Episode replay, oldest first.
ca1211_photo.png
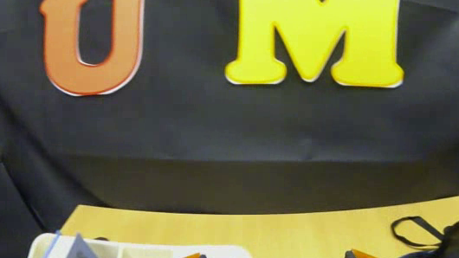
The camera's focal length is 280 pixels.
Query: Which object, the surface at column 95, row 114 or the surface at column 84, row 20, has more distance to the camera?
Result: the surface at column 95, row 114
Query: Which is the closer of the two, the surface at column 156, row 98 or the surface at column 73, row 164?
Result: the surface at column 156, row 98
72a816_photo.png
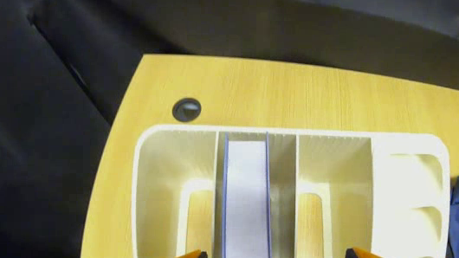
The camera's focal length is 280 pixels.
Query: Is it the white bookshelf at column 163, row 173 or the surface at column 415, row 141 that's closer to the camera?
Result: the surface at column 415, row 141
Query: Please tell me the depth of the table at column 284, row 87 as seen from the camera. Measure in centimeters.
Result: 50.7 cm
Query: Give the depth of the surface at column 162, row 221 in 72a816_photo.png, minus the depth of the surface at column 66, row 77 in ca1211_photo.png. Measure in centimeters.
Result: -19.2 cm
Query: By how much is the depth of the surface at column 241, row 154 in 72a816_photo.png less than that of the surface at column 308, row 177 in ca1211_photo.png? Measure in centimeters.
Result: 35.2 cm
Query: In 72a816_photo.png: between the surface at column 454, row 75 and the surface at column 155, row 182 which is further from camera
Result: the surface at column 454, row 75
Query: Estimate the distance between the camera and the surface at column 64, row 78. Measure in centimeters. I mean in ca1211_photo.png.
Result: 51.0 cm
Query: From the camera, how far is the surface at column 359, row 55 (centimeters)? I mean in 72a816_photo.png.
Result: 47.7 cm
